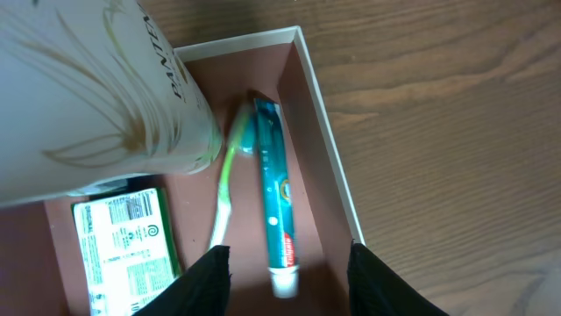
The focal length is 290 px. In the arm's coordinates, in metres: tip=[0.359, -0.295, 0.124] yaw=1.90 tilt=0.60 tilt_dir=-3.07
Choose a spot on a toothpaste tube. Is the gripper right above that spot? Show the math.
Toothpaste tube: pixel (279, 219)
Spot straight below the gripper: (251, 221)
Gap right in the picture ≈ 0.018 m
Gap up in the picture ≈ 0.003 m
Picture right, in the arm's axes = (cos(yaw), sin(yaw)) = (cos(1.90), sin(1.90)) = (-0.323, 0.946)
Picture up, in the arm's axes = (-sin(yaw), cos(yaw)) = (-0.946, -0.323)
Move = gap right · picture right + gap up · picture up = 0.018 · (-0.323, 0.946) + 0.003 · (-0.946, -0.323) = (-0.009, 0.016) m
New position = tip + move = (0.359, -0.295) + (-0.009, 0.016) = (0.350, -0.279) m
Length of the move = √((-0.009)² + 0.016²) = 0.018 m
Lined up (within 0.02 m)? 0.018 < 0.02, so yes
